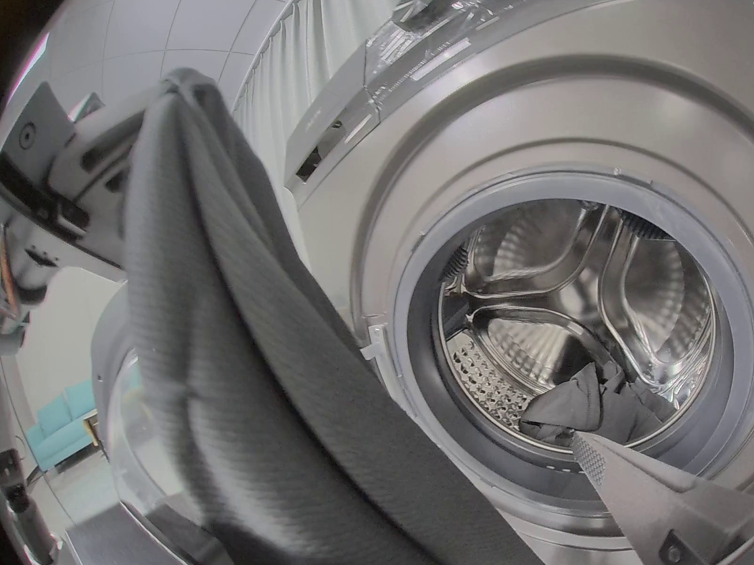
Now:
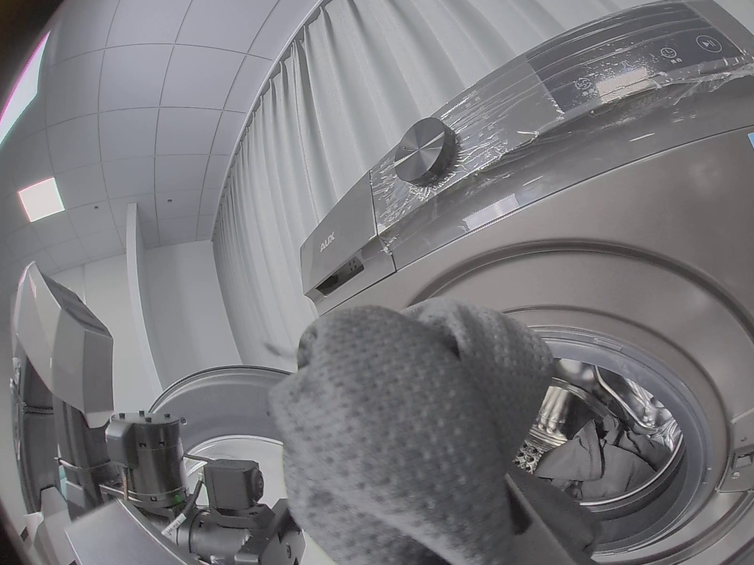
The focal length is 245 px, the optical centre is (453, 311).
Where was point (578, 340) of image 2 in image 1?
[597, 173]
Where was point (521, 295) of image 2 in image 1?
[523, 128]
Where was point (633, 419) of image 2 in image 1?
[636, 372]
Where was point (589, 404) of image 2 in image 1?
[589, 349]
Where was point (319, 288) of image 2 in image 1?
[299, 174]
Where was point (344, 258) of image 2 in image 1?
[327, 124]
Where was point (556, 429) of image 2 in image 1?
[548, 379]
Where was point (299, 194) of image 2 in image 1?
hidden
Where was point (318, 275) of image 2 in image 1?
[299, 157]
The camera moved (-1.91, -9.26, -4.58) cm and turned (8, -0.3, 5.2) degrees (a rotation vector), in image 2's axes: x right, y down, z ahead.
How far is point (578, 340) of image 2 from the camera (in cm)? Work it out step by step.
Match in image 1: (597, 173)
Lens distortion: too large to triangulate
Depth by eye ≈ 17.5 cm
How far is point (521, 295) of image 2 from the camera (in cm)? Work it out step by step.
Match in image 1: (523, 128)
Lens distortion: too large to triangulate
Depth by eye ≈ 19.8 cm
